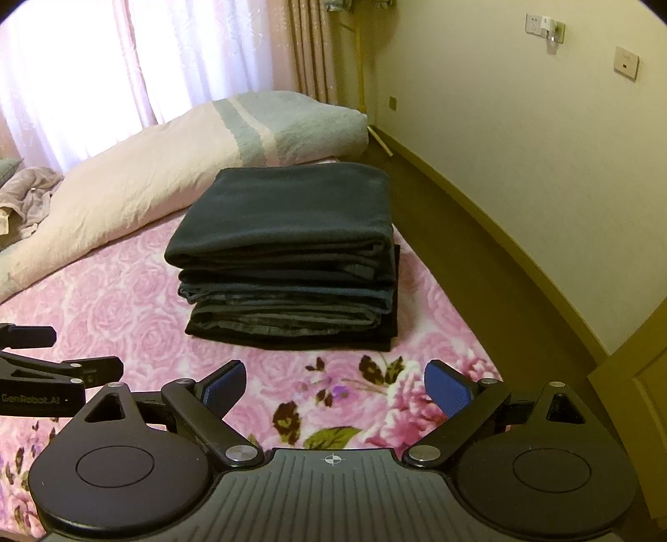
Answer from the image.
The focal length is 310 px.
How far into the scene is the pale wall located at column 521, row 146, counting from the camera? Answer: roughly 99.4cm
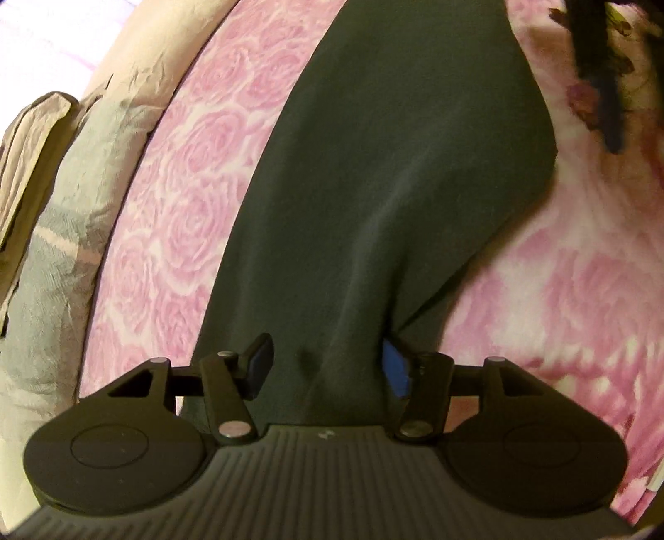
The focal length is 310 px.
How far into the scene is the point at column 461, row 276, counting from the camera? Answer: roughly 17.2cm
